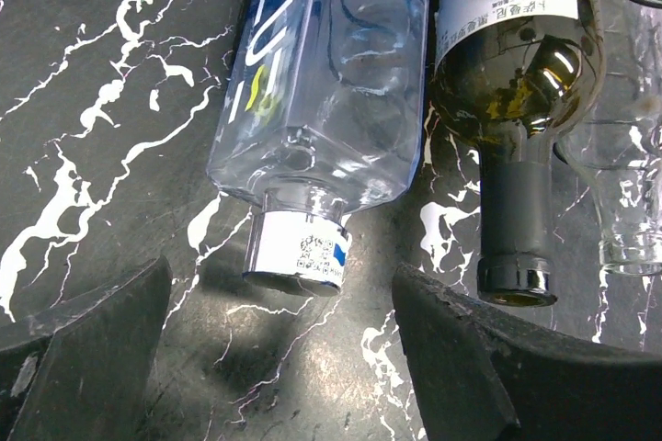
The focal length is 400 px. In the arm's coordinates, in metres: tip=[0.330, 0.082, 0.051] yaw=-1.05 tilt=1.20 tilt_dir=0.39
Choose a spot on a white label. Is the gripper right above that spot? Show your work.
White label: at (303, 243)
Where the gripper would land: (278, 271)
Gap right in the image ≈ -0.002 m
Gap up in the image ≈ 0.003 m
Image right, in the arm's axes = (cos(yaw), sin(yaw)) = (cos(-1.05), sin(-1.05)) = (0.498, -0.867)
Image up, in the arm's axes = (-sin(yaw), cos(yaw)) = (0.867, 0.498)
Move = gap right × image right + gap up × image up = -0.002 × (0.498, -0.867) + 0.003 × (0.867, 0.498) = (0.002, 0.003) m
Target = tip + move = (0.330, 0.082) + (0.002, 0.003) = (0.332, 0.085) m
Length of the move = √(0.002² + 0.003²) = 0.004 m
Lined up (within 0.02 m)? 0.004 < 0.02, so yes
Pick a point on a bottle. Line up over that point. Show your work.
Bottle: at (316, 144)
Where the gripper would land: (278, 271)
Gap right in the image ≈ 0.000 m
Gap up in the image ≈ 0.032 m
Image right, in the arm's axes = (cos(yaw), sin(yaw)) = (cos(-1.05), sin(-1.05)) = (0.498, -0.867)
Image up, in the arm's axes = (-sin(yaw), cos(yaw)) = (0.867, 0.498)
Move = gap right × image right + gap up × image up = 0.000 × (0.498, -0.867) + 0.032 × (0.867, 0.498) = (0.028, 0.016) m
Target = tip + move = (0.330, 0.082) + (0.028, 0.016) = (0.358, 0.098) m
Length of the move = √(0.028² + 0.016²) = 0.032 m
Lined up before moving (within 0.02 m)? 0.032 ≥ 0.02, so no
